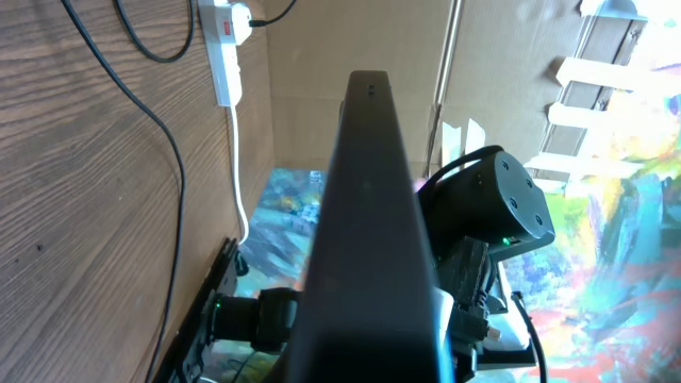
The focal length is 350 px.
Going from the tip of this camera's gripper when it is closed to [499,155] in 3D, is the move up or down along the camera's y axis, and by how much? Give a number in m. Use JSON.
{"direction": "up", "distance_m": 0.056}

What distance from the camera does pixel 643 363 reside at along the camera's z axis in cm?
150.3

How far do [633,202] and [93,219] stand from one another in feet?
4.43

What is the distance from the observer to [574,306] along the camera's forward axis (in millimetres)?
1322

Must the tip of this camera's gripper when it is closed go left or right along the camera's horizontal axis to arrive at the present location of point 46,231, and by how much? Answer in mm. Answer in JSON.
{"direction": "left", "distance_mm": 217}

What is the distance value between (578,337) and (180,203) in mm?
1652

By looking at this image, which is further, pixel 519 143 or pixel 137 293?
pixel 519 143

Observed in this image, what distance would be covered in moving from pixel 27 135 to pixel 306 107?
0.73 m

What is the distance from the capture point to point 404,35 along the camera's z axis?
0.82 m

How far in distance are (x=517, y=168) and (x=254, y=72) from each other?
665mm

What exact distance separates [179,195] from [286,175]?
23.72 inches

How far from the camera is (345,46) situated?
0.84 m

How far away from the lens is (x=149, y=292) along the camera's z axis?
0.39 m

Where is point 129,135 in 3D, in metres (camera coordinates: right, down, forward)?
(-0.211, -0.056, 0.341)

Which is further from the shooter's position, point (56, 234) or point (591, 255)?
point (591, 255)

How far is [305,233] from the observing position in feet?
3.83

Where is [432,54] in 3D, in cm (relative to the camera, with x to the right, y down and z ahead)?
(22.3, -33.6, 84.3)

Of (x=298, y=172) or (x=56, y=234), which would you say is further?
(x=298, y=172)

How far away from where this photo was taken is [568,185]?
3.366 ft

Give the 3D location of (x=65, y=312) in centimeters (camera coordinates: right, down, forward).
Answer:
(-22.1, 9.6, 27.4)

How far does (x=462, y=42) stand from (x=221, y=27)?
1.932 ft

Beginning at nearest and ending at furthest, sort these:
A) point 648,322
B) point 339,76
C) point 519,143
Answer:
point 339,76 → point 519,143 → point 648,322

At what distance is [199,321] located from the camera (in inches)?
19.15

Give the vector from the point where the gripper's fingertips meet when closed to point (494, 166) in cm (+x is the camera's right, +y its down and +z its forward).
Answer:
(8.9, -4.9, 10.4)

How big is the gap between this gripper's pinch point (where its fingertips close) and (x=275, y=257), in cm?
117.7

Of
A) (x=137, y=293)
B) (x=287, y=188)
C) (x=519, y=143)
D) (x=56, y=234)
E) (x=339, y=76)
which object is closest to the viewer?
(x=56, y=234)

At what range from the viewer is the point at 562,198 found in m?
1.05
